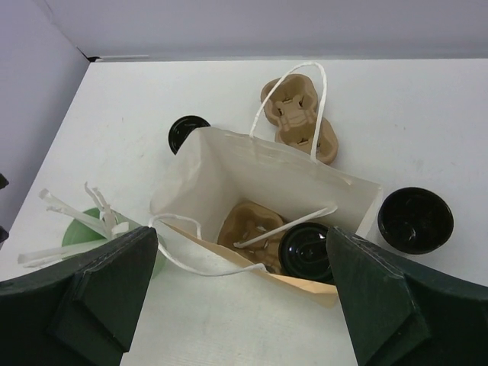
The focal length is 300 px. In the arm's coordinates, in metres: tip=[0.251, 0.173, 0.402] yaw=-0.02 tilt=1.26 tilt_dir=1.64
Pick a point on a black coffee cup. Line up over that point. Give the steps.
Black coffee cup: pixel (415, 220)
Going straight down, the gripper lands at: (291, 271)
Offset right in the picture: about 0.187 m
Offset up in the picture: about 0.078 m
Picture right, in the arm's axes = (cos(yaw), sin(yaw)) = (cos(-0.02), sin(-0.02)) = (1.000, -0.020)
Picture up, in the arm's axes = (-sin(yaw), cos(yaw)) = (0.020, 1.000)
Move = offset right * picture right + offset up * picture up = 0.187 * (1.000, -0.020) + 0.078 * (0.020, 1.000) = (0.189, 0.074) m
Goal = tip + move = (0.251, 0.173) + (0.189, 0.074) = (0.440, 0.247) m
Distance to move = sqrt(0.189^2 + 0.074^2) = 0.203 m
Lined up already (within 0.02 m)? 0.203 >= 0.02, so no
